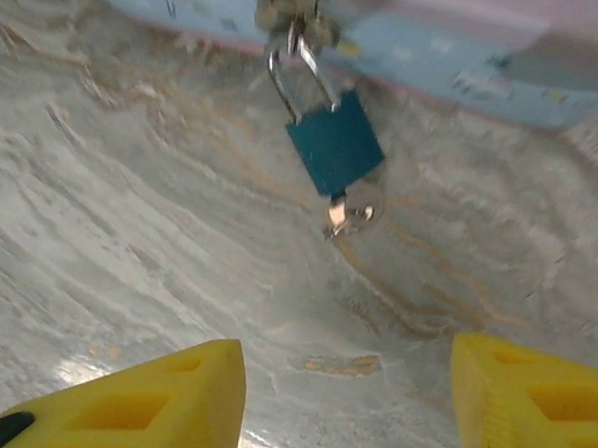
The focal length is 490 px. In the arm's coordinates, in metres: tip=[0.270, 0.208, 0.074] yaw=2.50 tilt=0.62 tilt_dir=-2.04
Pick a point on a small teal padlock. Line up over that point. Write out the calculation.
Small teal padlock: at (334, 138)
Going straight down, the gripper lands at: (371, 320)
Offset right in the picture ≈ -0.007 m
Offset up in the picture ≈ 0.053 m
Picture right, in the arm's axes = (cos(yaw), sin(yaw)) = (cos(2.50), sin(2.50)) = (-0.801, 0.598)
Picture up, in the arm's axes = (-sin(yaw), cos(yaw)) = (-0.598, -0.801)
Move = offset right · picture right + offset up · picture up = -0.007 · (-0.801, 0.598) + 0.053 · (-0.598, -0.801) = (-0.026, -0.047) m
New position = tip + move = (0.270, 0.208) + (-0.026, -0.047) = (0.244, 0.161) m
Length of the move = √((-0.026)² + (-0.047)²) = 0.054 m
Lined up already (within 0.02 m)? 0.054 ≥ 0.02, so no
